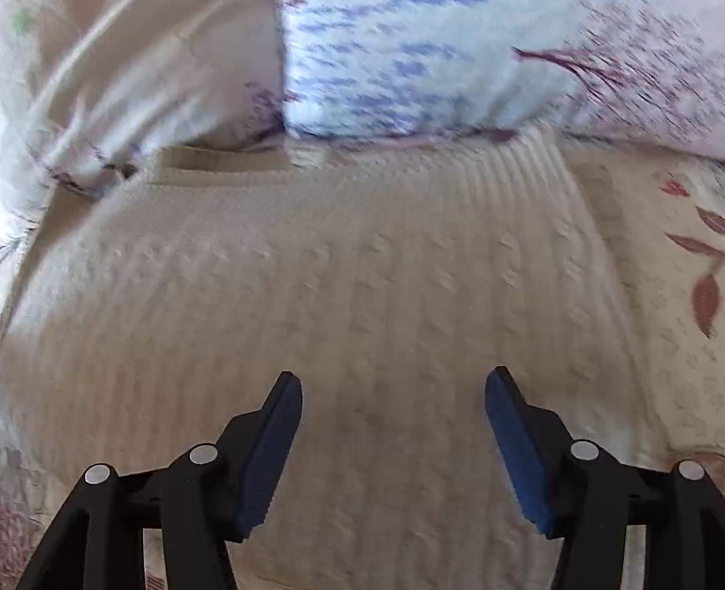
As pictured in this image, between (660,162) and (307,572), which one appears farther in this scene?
(660,162)

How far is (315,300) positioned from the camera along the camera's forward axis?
0.548 ft

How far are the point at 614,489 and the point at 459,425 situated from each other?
0.243ft

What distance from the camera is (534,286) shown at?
0.480 ft

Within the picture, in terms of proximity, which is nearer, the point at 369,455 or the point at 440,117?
the point at 369,455

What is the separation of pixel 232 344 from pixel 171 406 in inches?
1.54

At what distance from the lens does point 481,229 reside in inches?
6.71

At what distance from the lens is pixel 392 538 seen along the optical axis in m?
0.115

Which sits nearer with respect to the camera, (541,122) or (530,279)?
(530,279)

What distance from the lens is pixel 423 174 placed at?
0.203 m

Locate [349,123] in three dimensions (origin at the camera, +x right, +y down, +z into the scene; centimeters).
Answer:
(-1.0, -10.5, 22.1)

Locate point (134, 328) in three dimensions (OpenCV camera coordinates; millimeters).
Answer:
(-118, 18, 173)

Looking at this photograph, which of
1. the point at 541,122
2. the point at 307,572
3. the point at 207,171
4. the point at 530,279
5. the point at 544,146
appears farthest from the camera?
the point at 207,171

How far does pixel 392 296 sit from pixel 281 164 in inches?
5.32

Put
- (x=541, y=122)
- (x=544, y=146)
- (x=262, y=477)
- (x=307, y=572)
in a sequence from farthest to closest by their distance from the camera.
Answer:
(x=541, y=122)
(x=544, y=146)
(x=307, y=572)
(x=262, y=477)

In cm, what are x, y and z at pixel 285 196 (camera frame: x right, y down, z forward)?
(-4.6, -5.7, 21.9)

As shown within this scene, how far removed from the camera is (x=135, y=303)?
18.3 centimetres

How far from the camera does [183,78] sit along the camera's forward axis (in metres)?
0.212

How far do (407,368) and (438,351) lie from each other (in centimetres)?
1.3

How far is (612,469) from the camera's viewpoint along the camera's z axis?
62 millimetres

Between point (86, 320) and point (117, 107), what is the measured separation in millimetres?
154

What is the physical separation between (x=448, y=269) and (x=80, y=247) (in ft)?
0.846

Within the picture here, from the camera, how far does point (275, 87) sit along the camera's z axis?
0.237 metres
